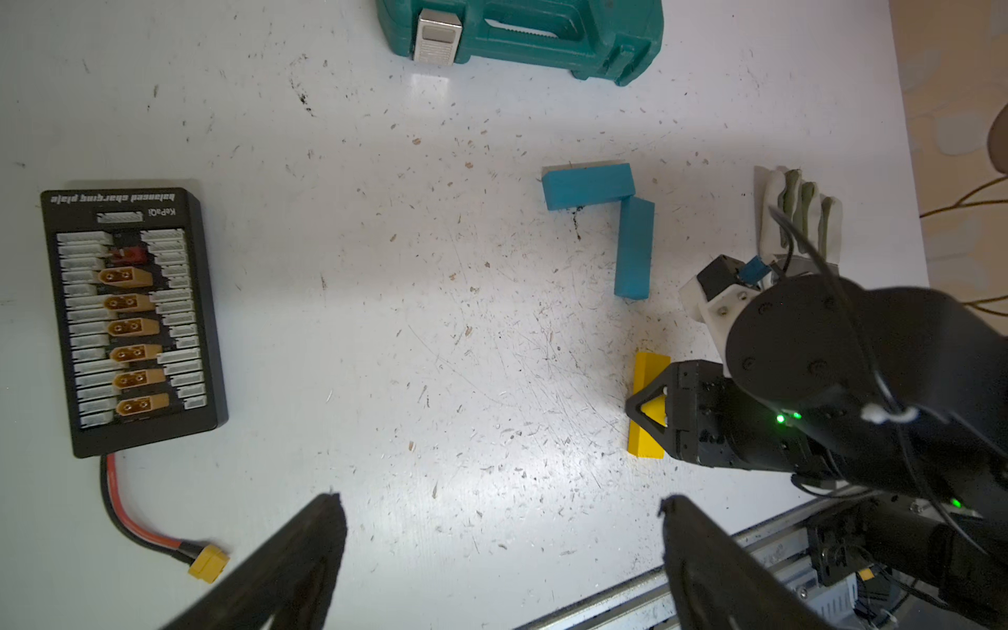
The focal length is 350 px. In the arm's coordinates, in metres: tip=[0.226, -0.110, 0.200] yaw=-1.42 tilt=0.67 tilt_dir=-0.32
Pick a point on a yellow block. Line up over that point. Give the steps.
Yellow block: at (646, 361)
Spot straight below the gripper: (419, 411)
Offset right in the image ≈ 0.207 m
Offset up in the image ≈ 0.034 m
Image right, in the arm's axes = (cos(yaw), sin(yaw)) = (cos(-1.42), sin(-1.42)) = (0.150, -0.989)
Image up, in the arm's axes = (-sin(yaw), cos(yaw)) = (0.989, 0.150)
Move = offset right × image right + offset up × image up = 0.207 × (0.150, -0.989) + 0.034 × (0.989, 0.150) = (0.065, -0.200) m
Target = tip + move = (0.226, -0.110) + (0.065, -0.200) = (0.291, -0.310) m
Distance to move = √(0.065² + (-0.200)²) = 0.210 m
Lined up to begin with (within 0.02 m)? 0.210 ≥ 0.02, so no
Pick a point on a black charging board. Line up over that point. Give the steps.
Black charging board: at (124, 239)
Spot straight below the gripper: (419, 411)
Offset right in the image ≈ -0.180 m
Offset up in the image ≈ 0.106 m
Image right, in the arm's axes = (cos(yaw), sin(yaw)) = (cos(-1.42), sin(-1.42)) = (0.150, -0.989)
Image up, in the arm's axes = (-sin(yaw), cos(yaw)) = (0.989, 0.150)
Move = offset right × image right + offset up × image up = -0.180 × (0.150, -0.989) + 0.106 × (0.989, 0.150) = (0.078, 0.194) m
Target = tip + move = (0.226, -0.110) + (0.078, 0.194) = (0.304, 0.084) m
Distance to move = √(0.078² + 0.194²) = 0.209 m
Lined up to begin with (within 0.02 m)? 0.209 ≥ 0.02, so no
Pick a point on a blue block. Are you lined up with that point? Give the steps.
Blue block: at (635, 211)
Spot straight below the gripper: (419, 411)
Offset right in the image ≈ 0.197 m
Offset up in the image ≈ 0.169 m
Image right, in the arm's axes = (cos(yaw), sin(yaw)) = (cos(-1.42), sin(-1.42)) = (0.150, -0.989)
Image up, in the arm's axes = (-sin(yaw), cos(yaw)) = (0.989, 0.150)
Move = offset right × image right + offset up × image up = 0.197 × (0.150, -0.989) + 0.169 × (0.989, 0.150) = (0.197, -0.169) m
Target = tip + move = (0.226, -0.110) + (0.197, -0.169) = (0.423, -0.279) m
Distance to move = √(0.197² + (-0.169)²) = 0.260 m
Lined up (within 0.02 m)? 0.260 ≥ 0.02, so no
